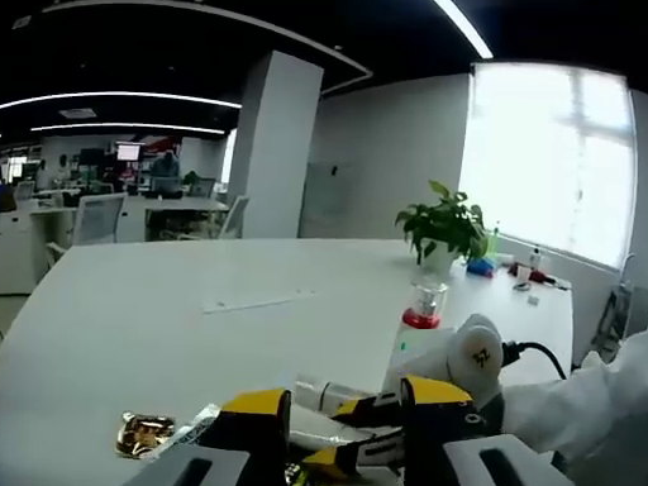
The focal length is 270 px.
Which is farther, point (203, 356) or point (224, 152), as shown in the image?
point (224, 152)

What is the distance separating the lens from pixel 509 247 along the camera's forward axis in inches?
78.22

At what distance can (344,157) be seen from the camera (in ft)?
11.751

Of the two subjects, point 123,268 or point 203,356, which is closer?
point 203,356

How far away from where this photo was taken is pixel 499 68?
191.5 cm

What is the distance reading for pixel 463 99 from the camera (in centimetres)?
228.0

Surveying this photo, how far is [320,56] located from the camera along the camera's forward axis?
292.8 centimetres

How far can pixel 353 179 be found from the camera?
11.312ft

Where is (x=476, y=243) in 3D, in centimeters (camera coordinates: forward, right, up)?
(91.3, 58.5, 0.4)

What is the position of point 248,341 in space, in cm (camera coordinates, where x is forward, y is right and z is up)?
(40.4, -12.5, -15.8)

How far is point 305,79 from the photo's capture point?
291.4cm

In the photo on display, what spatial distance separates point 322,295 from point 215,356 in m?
0.335

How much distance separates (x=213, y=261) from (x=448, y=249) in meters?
0.838

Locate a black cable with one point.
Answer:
(546, 349)

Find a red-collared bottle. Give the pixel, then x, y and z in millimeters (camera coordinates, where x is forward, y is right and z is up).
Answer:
(423, 318), at (267, 107, -81)

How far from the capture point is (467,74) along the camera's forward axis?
86.89 inches

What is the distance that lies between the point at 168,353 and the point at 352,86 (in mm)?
4114

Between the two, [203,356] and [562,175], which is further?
[562,175]

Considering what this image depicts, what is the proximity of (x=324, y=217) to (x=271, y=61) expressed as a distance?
2270 mm
